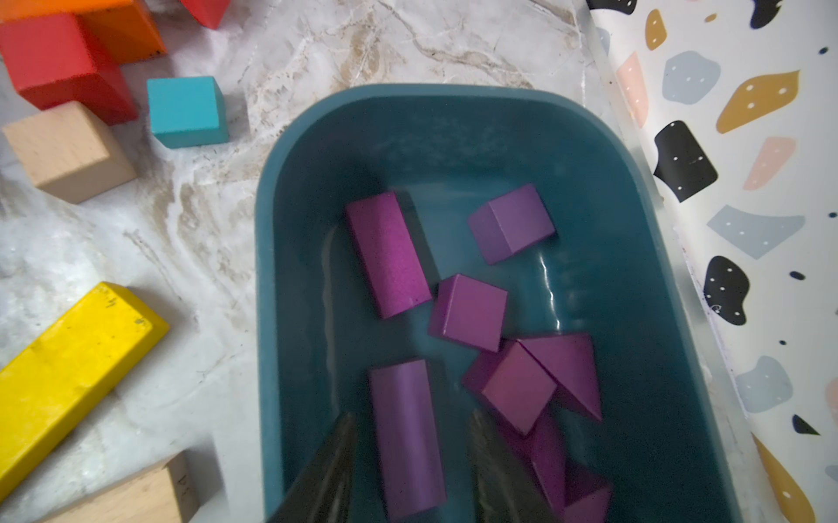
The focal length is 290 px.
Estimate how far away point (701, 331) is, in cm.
23.4
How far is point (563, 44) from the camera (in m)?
0.234
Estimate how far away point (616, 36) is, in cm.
26.2
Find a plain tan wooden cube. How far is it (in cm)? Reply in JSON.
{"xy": [68, 151], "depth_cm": 12.6}
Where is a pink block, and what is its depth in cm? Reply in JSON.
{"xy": [507, 378], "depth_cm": 13.8}
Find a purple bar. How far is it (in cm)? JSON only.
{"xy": [406, 423], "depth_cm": 13.6}
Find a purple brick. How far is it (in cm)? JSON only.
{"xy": [397, 280], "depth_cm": 14.9}
